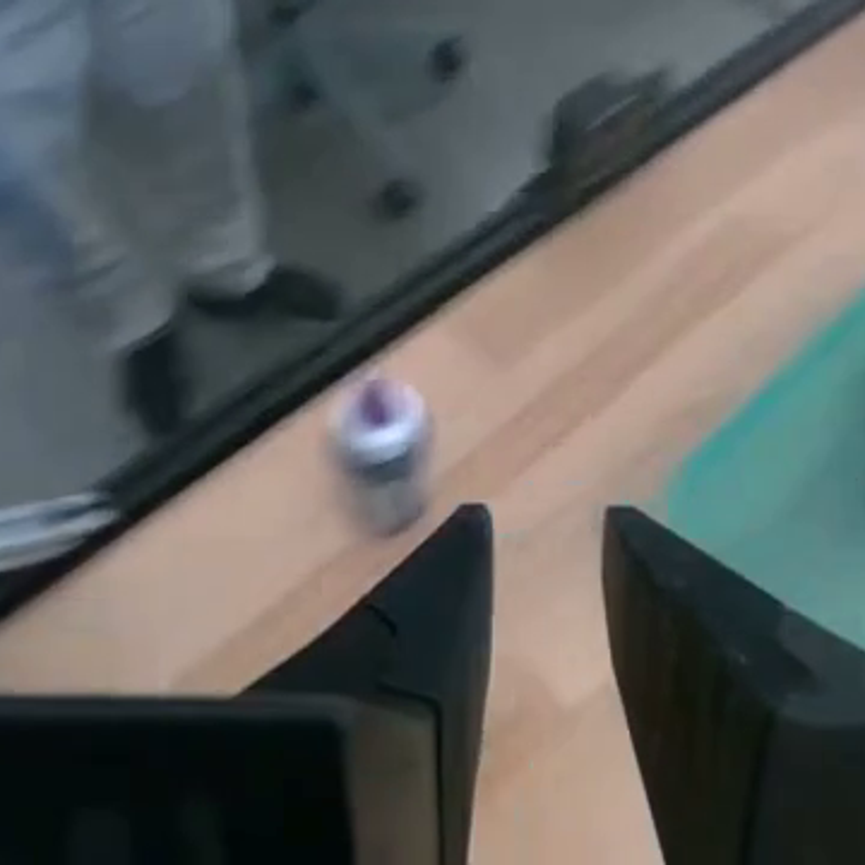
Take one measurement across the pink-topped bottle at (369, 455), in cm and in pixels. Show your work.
Physical size ≈ 3.3 cm
Opposite edges: (339, 455), (424, 455)
Size in the image = 424 - 339 = 85 px
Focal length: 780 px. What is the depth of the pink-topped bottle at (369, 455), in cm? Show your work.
Depth = focal length * physical size / size in the image = 780 * 3.3 / 85 = 30.3 cm
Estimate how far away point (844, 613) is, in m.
0.359
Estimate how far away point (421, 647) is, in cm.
6.8
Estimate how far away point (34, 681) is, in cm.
32.6
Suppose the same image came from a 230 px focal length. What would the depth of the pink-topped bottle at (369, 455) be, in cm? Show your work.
Depth = focal length * physical size / size in the image = 230 * 3.3 / 85 = 8.9 cm
